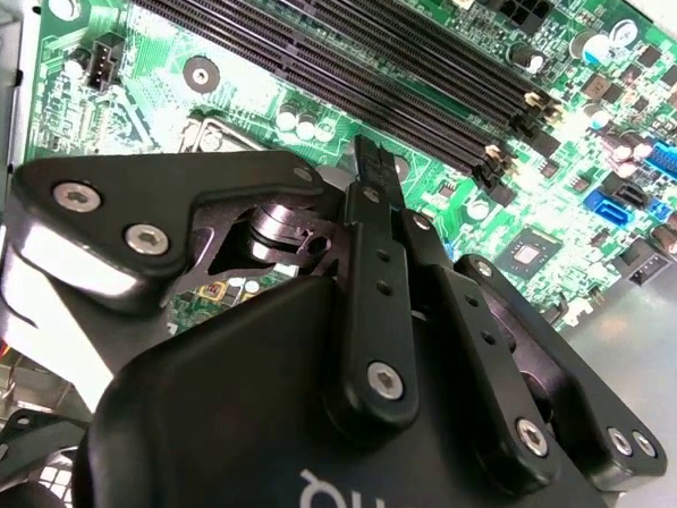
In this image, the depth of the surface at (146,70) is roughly 14.7 cm.
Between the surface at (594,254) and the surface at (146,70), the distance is 19.2 cm.
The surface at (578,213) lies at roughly 18.4 cm from the camera.
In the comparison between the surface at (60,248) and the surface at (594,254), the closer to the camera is the surface at (60,248).
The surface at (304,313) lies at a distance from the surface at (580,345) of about 19.3 cm.
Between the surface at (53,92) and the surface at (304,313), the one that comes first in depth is the surface at (304,313).
